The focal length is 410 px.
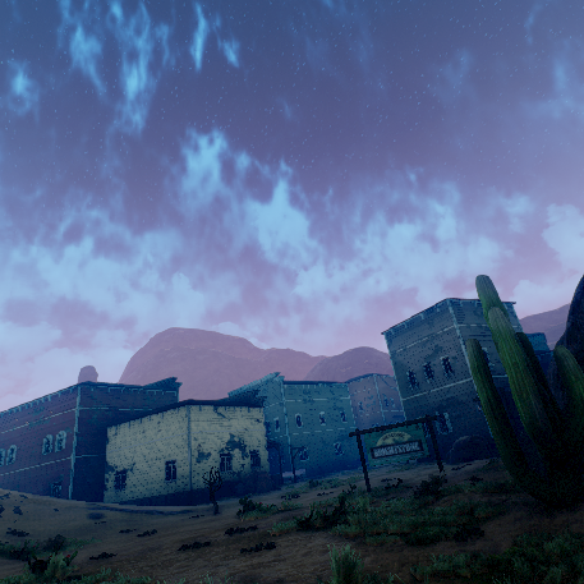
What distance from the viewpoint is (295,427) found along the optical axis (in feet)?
175

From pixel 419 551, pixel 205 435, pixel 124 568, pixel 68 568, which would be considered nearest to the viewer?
pixel 419 551

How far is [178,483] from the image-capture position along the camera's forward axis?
106ft

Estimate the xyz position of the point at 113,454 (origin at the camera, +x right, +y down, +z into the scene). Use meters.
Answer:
(-15.51, 14.04, 37.22)

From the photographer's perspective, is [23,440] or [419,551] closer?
[419,551]

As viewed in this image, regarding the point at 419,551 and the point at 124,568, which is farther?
the point at 124,568

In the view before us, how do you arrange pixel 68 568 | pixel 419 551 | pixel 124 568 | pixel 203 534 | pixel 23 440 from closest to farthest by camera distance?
pixel 419 551 → pixel 124 568 → pixel 68 568 → pixel 203 534 → pixel 23 440

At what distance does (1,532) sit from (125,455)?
1965 cm

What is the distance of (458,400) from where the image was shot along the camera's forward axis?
3078cm

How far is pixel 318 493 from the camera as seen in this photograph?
1948cm

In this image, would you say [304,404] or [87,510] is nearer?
[87,510]

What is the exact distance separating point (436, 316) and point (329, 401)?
2931cm

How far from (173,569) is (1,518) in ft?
51.1

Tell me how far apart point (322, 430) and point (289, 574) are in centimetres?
5167

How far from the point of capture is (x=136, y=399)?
4358cm

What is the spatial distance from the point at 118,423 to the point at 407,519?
115 feet

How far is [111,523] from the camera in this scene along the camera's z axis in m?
19.5

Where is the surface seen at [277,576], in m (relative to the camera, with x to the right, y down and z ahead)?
(-0.19, 4.00, 6.10)

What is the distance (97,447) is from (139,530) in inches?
984

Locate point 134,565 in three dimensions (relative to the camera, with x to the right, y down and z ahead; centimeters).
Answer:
(-330, 575, 920)

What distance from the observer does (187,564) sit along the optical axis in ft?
27.3

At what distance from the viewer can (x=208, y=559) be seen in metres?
8.42

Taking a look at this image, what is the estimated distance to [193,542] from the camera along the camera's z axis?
11169mm
